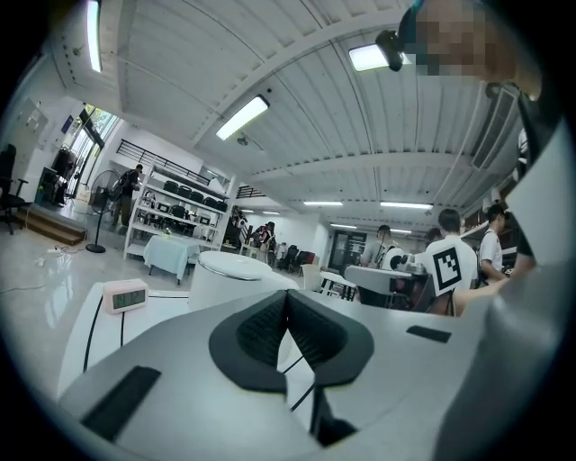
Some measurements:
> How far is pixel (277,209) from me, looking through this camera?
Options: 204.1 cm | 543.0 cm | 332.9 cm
543.0 cm
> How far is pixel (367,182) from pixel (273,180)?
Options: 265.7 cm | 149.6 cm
265.7 cm
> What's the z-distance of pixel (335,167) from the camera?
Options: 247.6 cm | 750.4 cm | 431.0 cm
247.6 cm
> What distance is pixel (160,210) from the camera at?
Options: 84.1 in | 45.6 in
84.1 in
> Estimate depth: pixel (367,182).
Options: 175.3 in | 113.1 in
113.1 in
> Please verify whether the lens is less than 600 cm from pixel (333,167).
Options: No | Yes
Yes
